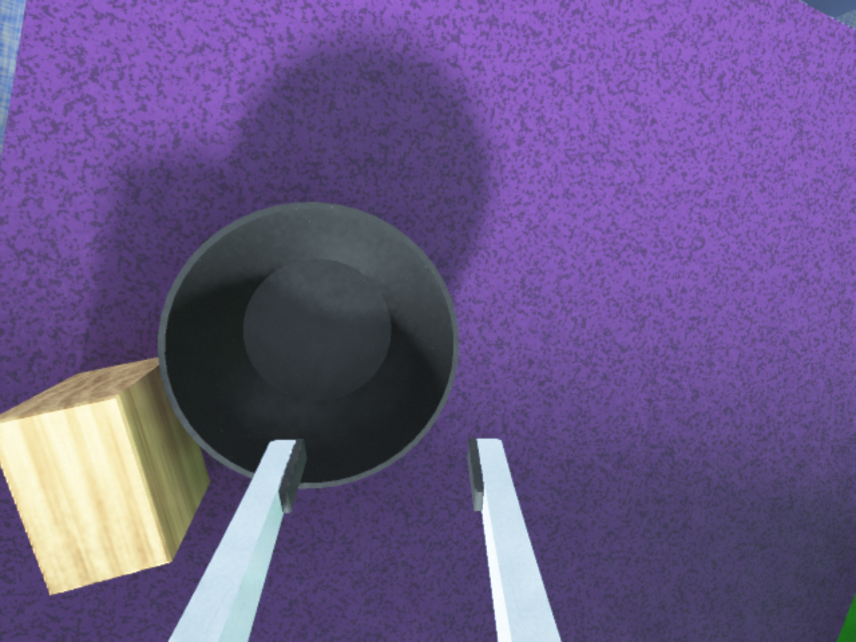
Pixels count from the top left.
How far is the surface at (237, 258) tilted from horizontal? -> 62 deg
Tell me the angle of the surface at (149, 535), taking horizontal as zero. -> 0 deg
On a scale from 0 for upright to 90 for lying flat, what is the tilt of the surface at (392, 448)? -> 8 deg
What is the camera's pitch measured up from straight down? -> 15 deg
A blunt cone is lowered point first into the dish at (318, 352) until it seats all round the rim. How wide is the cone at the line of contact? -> 143 mm
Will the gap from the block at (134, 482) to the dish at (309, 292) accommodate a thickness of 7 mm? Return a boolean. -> true
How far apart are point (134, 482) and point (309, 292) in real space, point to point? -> 134 mm
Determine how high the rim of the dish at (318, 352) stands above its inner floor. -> 58 mm
